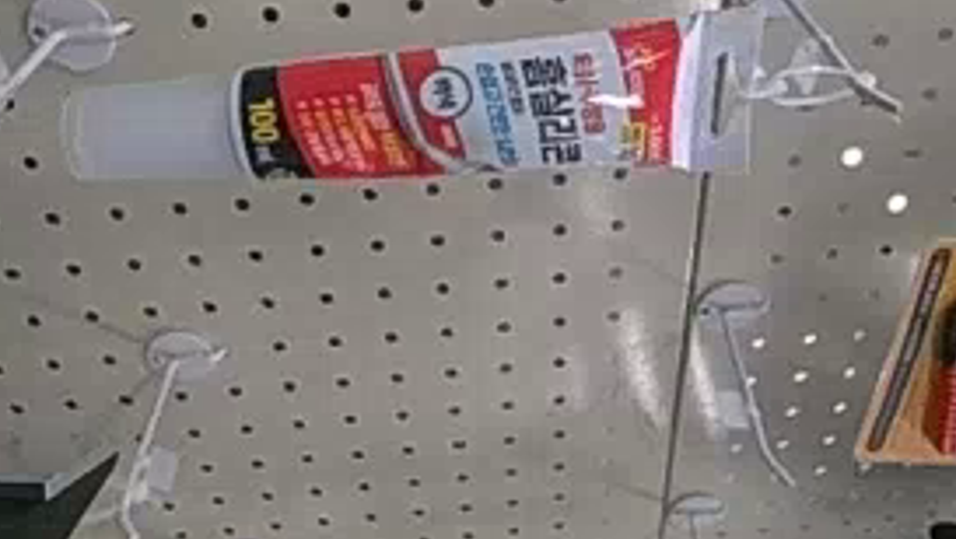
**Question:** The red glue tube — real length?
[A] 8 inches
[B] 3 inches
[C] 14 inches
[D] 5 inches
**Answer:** A

